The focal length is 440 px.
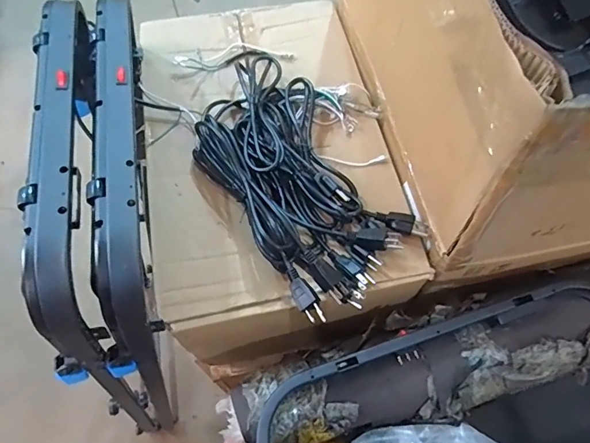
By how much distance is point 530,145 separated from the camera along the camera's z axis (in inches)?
13.47

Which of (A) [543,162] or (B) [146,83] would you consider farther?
(B) [146,83]

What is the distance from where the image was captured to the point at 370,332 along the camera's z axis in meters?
0.59

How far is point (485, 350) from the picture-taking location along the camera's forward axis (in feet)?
1.82

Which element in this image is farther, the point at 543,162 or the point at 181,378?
the point at 181,378

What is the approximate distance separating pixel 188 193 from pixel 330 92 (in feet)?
0.85

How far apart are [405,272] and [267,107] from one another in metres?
0.32

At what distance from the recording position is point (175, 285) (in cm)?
54.8

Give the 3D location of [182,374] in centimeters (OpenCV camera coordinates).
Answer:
(-34.9, 47.4, 137.3)

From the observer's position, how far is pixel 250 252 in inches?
22.96

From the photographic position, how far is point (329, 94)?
66.5 centimetres

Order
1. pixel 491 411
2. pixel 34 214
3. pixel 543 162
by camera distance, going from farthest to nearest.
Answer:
1. pixel 491 411
2. pixel 34 214
3. pixel 543 162

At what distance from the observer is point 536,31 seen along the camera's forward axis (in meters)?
0.45

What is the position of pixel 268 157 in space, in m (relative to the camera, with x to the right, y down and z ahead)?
(-0.038, -0.090, 0.627)

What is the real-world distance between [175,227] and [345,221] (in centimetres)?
22.3

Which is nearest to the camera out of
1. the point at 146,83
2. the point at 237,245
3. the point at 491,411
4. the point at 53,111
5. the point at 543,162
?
the point at 543,162

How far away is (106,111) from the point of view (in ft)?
1.67

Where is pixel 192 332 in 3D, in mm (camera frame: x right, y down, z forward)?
(-123, 133, 532)

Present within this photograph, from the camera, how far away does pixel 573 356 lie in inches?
21.87

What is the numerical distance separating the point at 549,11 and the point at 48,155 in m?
0.54

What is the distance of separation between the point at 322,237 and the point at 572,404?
0.63m

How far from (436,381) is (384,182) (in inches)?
10.48

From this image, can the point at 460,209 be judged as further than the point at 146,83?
No
